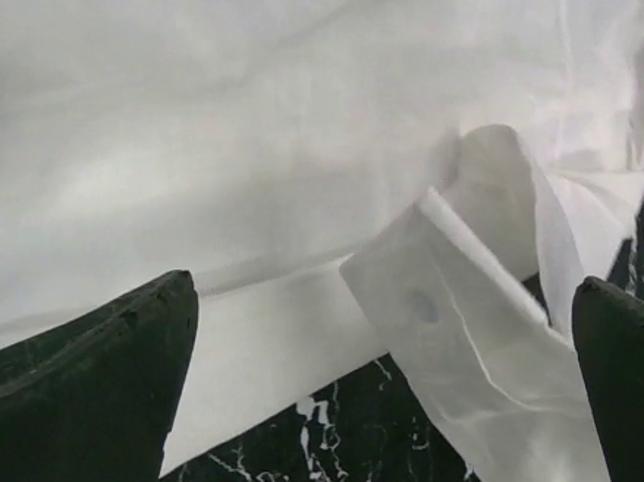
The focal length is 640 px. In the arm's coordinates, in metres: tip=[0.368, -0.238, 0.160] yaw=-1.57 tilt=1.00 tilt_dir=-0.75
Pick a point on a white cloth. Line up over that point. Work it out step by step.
White cloth: at (150, 62)
Where the gripper would land: (120, 202)
Error right in the image ≈ 0.009 m
Error up in the image ≈ 0.052 m
Image right, in the arm's axes = (cos(yaw), sin(yaw)) = (cos(-1.57), sin(-1.57)) = (0.001, -1.000)
Image up, in the arm's axes = (-sin(yaw), cos(yaw)) = (1.000, 0.001)
Move = error right * image right + error up * image up = 0.009 * (0.001, -1.000) + 0.052 * (1.000, 0.001) = (0.052, -0.009) m
Goal = tip + move = (0.368, -0.238) + (0.052, -0.009) = (0.420, -0.247) m
Distance to move = sqrt(0.052^2 + (-0.009)^2) = 0.053 m
Lined up before moving (within 0.02 m)? 0.053 >= 0.02, so no
